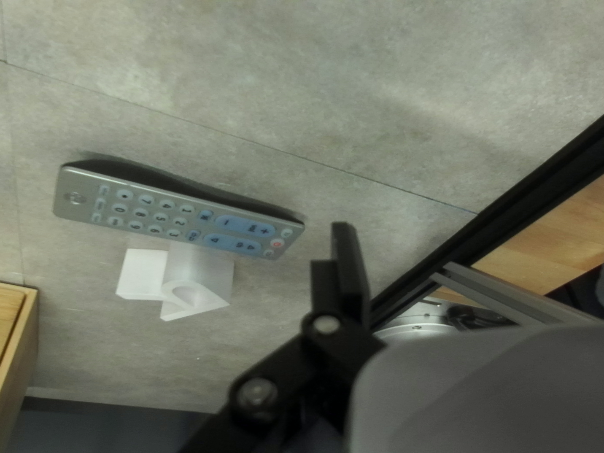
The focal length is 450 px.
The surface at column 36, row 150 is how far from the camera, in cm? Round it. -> ~28 centimetres
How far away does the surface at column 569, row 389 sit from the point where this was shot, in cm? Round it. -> ~7 centimetres
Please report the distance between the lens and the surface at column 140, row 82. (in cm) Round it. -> ~24 centimetres
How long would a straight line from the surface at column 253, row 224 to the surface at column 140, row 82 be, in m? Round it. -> ~0.11 metres
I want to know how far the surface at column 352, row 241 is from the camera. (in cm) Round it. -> ~14 centimetres
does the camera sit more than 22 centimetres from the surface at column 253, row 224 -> yes
